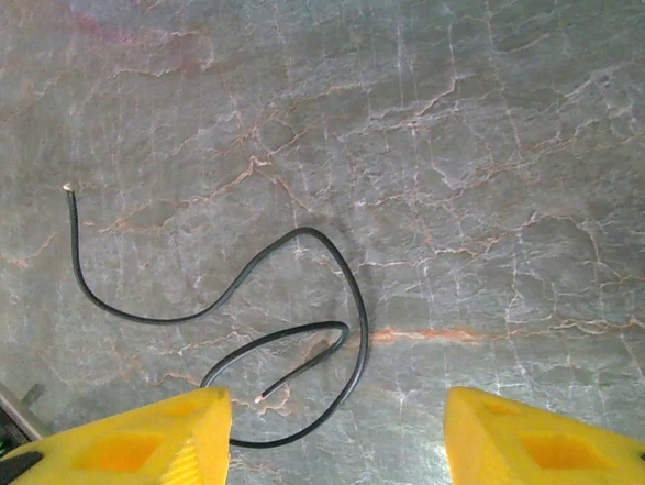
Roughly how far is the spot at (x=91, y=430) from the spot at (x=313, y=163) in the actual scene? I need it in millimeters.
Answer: 148 millimeters
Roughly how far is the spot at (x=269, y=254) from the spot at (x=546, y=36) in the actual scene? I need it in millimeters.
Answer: 146 millimeters
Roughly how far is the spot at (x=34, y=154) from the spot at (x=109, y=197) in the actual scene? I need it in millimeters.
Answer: 120 millimeters
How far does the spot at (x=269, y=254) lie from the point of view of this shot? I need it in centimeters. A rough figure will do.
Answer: 21 centimeters
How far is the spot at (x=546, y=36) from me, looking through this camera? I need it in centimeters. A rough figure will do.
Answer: 14 centimeters
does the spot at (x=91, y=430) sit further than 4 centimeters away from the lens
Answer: yes
